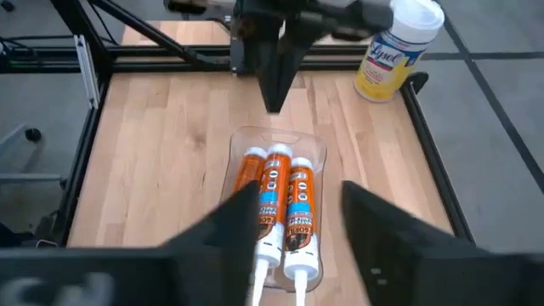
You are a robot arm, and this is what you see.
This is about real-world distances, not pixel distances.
The point at (486, 108) from the point at (473, 117), distance? A rough figure will do. -> distance from the point at (486, 108) to the point at (473, 117) is roughly 14 cm
Which is farther out, the point at (486, 108) or the point at (457, 20)? -> When the point at (486, 108) and the point at (457, 20) are compared by camera distance, the farther is the point at (457, 20).
Find the distance between the point at (285, 115) and the camera. A rough figure will do. -> The image puts the point at (285, 115) at a depth of 64 cm.
Is the point at (442, 142) less than 300 cm away from where the picture was taken? True or false? -> true
What is the depth value of the point at (473, 53)? A rough figure will do. -> The point at (473, 53) appears at a camera distance of 202 cm.
Tell me how far into the scene the point at (351, 216) sits, measured from the camera. A rough figure will do. -> Seen from the camera, the point at (351, 216) lies at a depth of 9 cm.
Determine the distance from the point at (442, 142) to the point at (457, 20). A rough figure will do. -> The straight-line distance between the point at (442, 142) and the point at (457, 20) is 124 cm.
What's the camera depth reading for the point at (473, 117)? A rough figure will do. -> The range from the camera to the point at (473, 117) is 173 cm.
